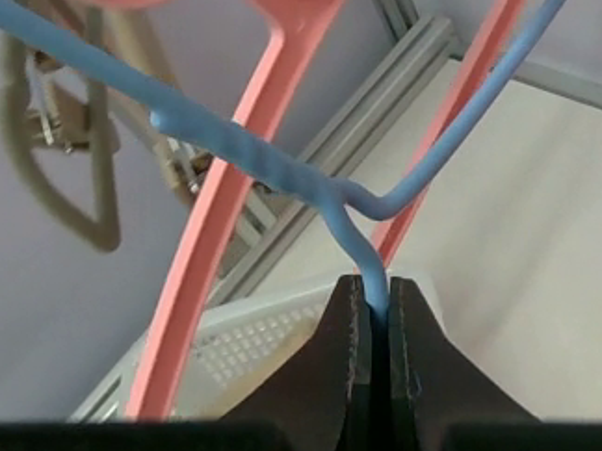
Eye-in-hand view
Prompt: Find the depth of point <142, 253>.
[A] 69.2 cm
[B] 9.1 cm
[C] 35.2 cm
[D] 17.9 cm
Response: A

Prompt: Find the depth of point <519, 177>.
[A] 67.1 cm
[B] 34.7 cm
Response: A

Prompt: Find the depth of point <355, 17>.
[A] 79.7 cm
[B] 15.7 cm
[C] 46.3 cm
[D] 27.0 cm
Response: A

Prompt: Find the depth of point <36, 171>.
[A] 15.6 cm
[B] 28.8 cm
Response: B

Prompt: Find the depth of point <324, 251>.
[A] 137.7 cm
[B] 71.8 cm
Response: B

